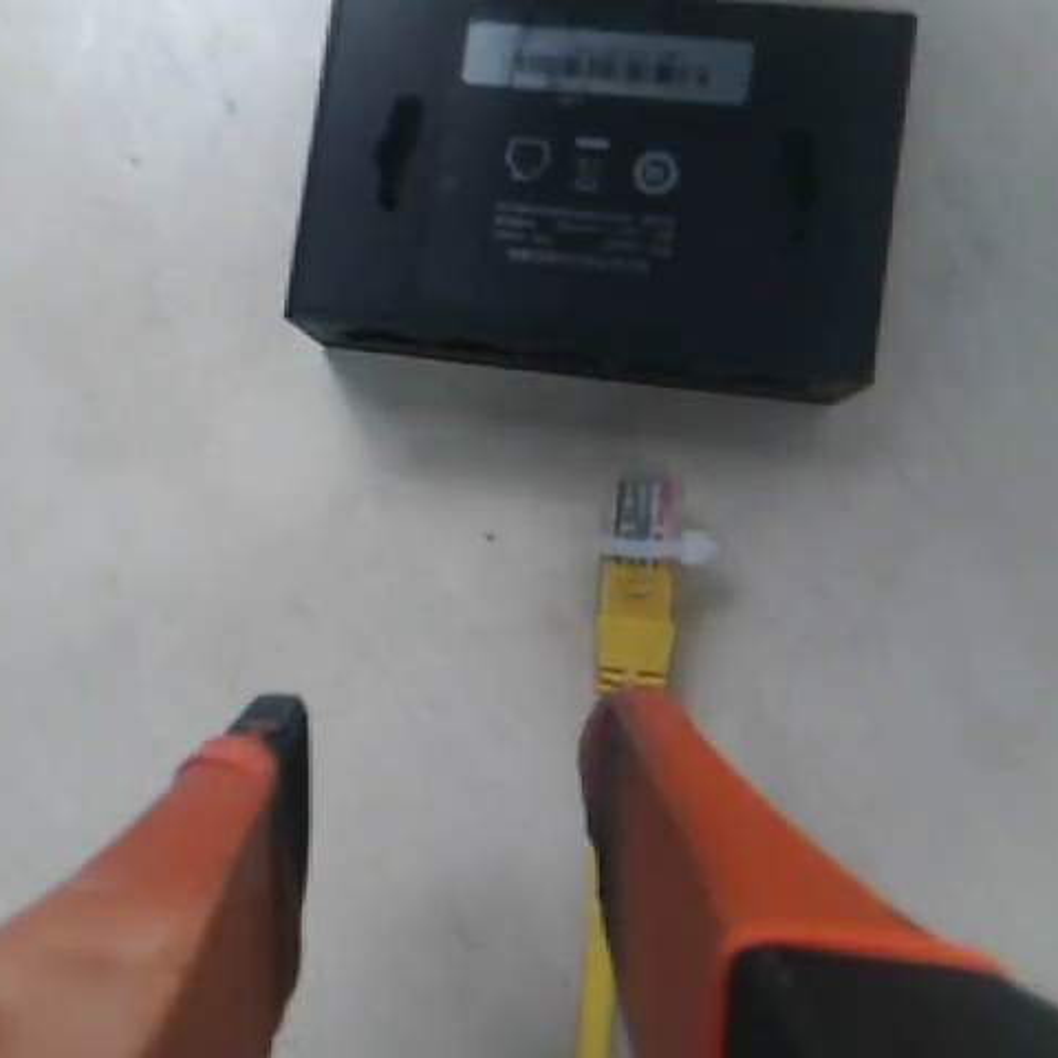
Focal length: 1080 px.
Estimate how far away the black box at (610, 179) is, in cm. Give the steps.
Physical size ≈ 8.1 cm
Edge pixels: (314, 147), (892, 211)
Apparent size = √((892 - 314)² + (211 - 147)²) = 582 px
Distance = focal length × physical size / apparent size = 1080 × 8.1 / 582 = 15.0 cm
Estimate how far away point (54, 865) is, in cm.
17.8
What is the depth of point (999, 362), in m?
0.168
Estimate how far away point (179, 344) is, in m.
0.183
